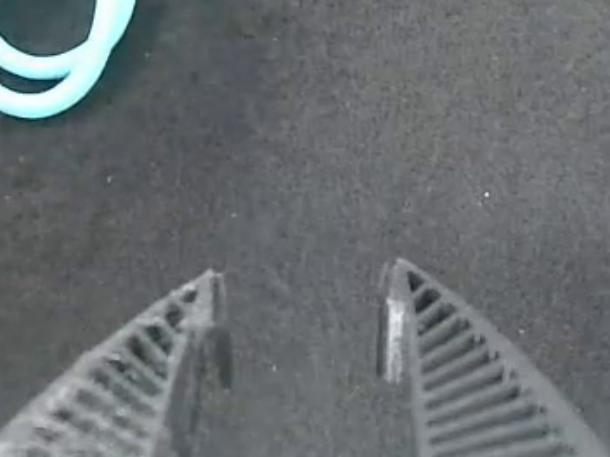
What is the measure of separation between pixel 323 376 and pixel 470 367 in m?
0.071

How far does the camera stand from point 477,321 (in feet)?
0.382

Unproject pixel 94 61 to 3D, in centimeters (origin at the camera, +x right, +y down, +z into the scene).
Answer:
(-5.2, -4.1, 19.1)

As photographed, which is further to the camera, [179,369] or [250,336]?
[250,336]

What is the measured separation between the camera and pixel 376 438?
17.3 centimetres

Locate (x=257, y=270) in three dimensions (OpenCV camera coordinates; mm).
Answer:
(-11, 10, 183)

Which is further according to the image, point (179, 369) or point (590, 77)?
point (590, 77)

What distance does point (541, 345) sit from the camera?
176 millimetres

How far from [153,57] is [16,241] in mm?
57

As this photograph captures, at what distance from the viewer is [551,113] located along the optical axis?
0.620 feet

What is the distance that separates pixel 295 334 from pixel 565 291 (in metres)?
0.062

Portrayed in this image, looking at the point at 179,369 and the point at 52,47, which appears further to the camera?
the point at 52,47

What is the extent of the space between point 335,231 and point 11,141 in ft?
0.277

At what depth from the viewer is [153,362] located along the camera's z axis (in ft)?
0.370

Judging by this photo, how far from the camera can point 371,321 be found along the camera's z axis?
0.588 ft

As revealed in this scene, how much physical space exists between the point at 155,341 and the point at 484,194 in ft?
0.317

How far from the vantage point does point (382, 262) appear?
18.2cm

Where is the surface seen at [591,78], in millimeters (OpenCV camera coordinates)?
(70, -36, 190)

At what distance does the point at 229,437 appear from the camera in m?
0.175

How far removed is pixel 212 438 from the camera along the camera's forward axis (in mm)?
175

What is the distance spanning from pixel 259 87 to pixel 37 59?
0.056 meters
